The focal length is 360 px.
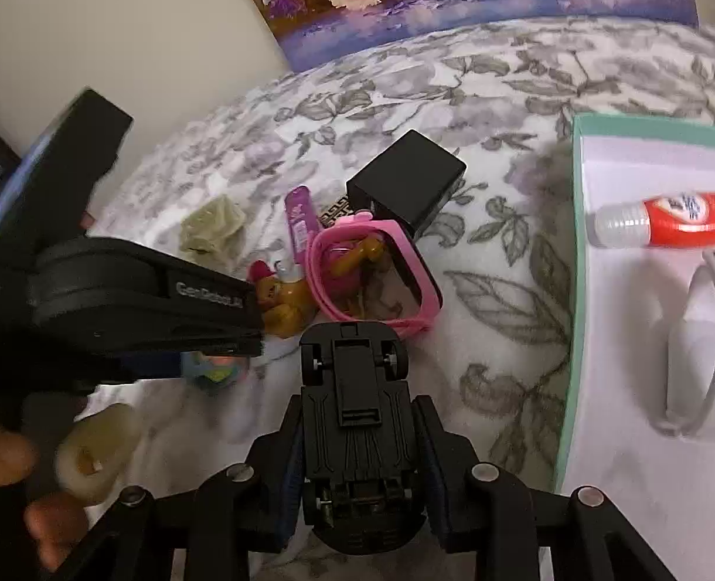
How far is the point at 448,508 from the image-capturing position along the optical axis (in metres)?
0.07

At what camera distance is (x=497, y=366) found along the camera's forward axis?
0.13 metres

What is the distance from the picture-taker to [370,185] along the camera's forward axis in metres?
0.17

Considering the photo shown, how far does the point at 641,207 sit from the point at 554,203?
0.170 feet

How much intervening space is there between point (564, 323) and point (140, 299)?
148mm

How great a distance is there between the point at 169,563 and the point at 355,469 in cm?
5.5

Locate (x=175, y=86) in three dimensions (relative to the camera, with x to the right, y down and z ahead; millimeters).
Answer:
(-388, -446, 612)

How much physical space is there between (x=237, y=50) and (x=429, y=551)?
71.9 cm

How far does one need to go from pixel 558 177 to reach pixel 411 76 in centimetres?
20.0

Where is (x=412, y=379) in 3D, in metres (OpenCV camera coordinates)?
(0.023, 0.037, 0.147)

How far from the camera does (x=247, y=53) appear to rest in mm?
522

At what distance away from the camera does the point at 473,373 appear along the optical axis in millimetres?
136

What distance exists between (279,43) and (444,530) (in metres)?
0.60

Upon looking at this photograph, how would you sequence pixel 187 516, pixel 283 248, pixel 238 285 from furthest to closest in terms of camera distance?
pixel 283 248, pixel 238 285, pixel 187 516

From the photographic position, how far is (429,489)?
3.07 inches

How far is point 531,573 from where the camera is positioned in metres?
0.04

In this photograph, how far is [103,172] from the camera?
96 mm

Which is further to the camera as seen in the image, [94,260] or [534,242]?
[534,242]

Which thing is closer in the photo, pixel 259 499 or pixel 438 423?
pixel 259 499

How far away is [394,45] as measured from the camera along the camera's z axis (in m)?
0.39

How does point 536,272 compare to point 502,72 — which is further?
point 502,72

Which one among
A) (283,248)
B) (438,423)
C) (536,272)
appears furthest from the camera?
(283,248)

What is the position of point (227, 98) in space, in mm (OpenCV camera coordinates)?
(-260, -389, 617)
